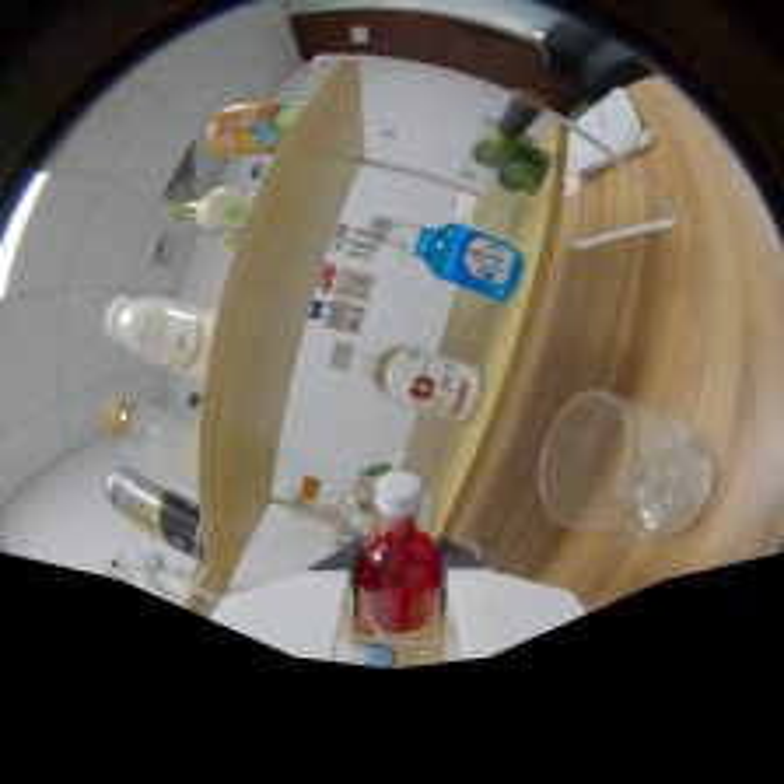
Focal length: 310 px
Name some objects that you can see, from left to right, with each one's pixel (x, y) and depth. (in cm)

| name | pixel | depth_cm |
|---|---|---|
| clear glass bottle | [155, 435] | 19.0 |
| clear glass bottle | [166, 334] | 16.4 |
| wooden shelf | [288, 229] | 18.8 |
| clear glass bottle | [407, 376] | 18.1 |
| blue bottle | [467, 257] | 16.4 |
| wooden shelf | [484, 334] | 21.3 |

